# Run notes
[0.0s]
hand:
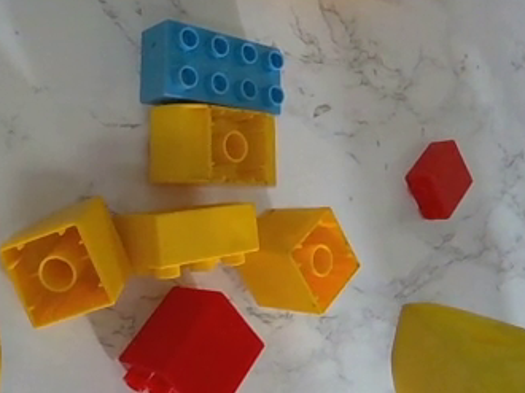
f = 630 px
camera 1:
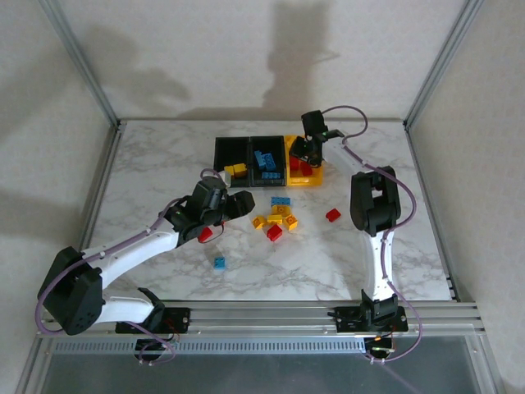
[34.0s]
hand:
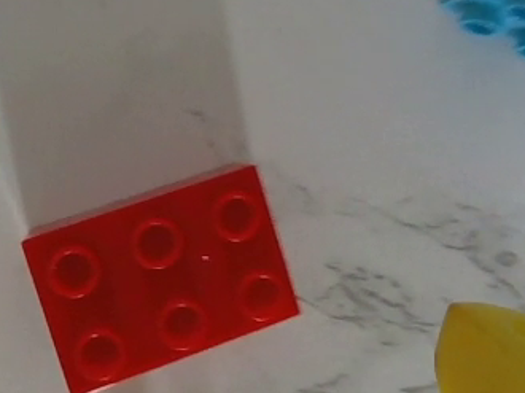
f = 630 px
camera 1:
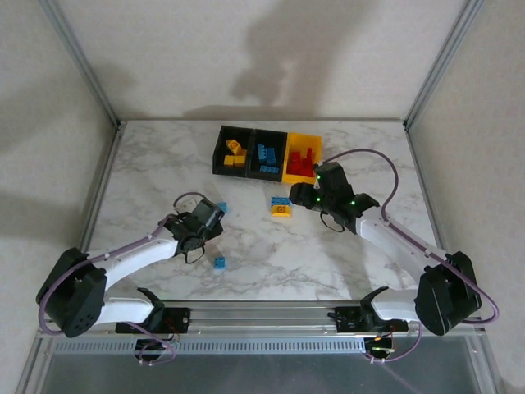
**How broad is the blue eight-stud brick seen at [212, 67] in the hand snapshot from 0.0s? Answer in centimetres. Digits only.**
3.0

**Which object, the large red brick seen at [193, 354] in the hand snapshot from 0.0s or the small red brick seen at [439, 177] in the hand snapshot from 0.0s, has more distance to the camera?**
small red brick

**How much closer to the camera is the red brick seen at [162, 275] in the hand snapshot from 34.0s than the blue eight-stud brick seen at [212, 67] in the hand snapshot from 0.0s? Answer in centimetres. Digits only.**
14.3

